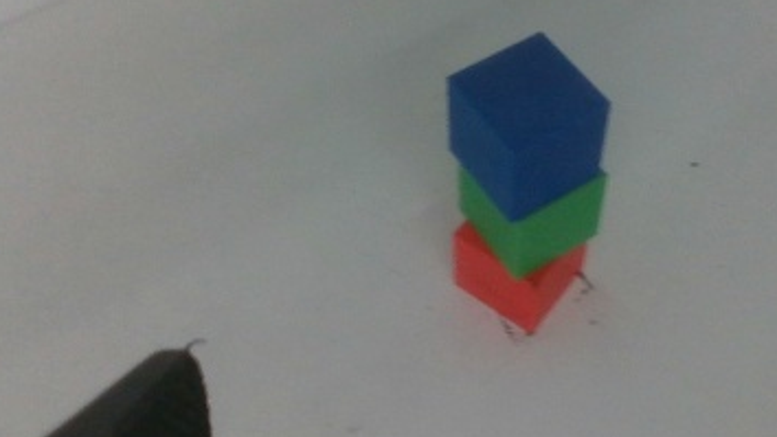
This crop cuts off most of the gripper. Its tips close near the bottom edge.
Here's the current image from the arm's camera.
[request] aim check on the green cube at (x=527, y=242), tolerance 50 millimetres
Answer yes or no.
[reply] no
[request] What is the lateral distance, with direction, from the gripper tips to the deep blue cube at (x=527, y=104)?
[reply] 16 millimetres right
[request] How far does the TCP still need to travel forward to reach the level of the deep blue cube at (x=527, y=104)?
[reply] around 294 millimetres
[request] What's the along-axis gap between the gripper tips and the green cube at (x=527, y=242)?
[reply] around 314 millimetres
